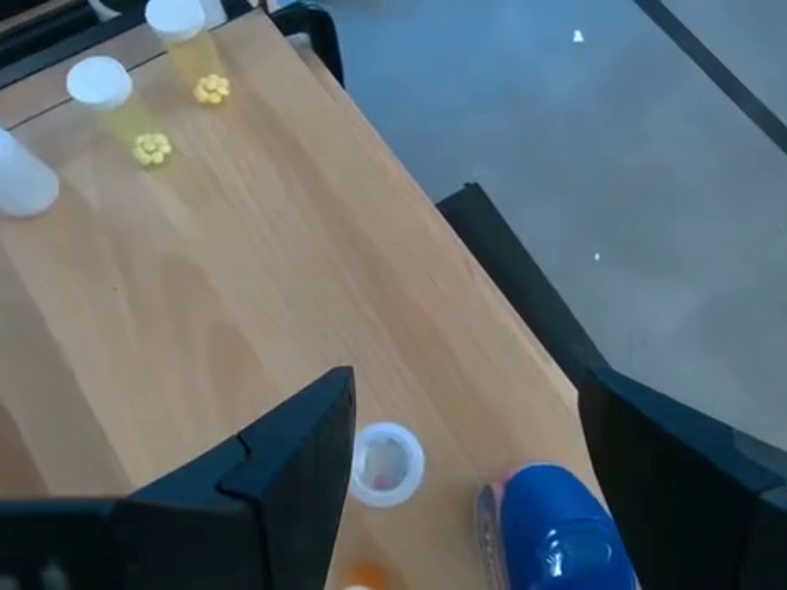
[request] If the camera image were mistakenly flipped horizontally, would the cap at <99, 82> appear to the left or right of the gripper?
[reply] Right.
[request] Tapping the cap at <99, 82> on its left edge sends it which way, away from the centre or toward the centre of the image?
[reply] Toward the centre.
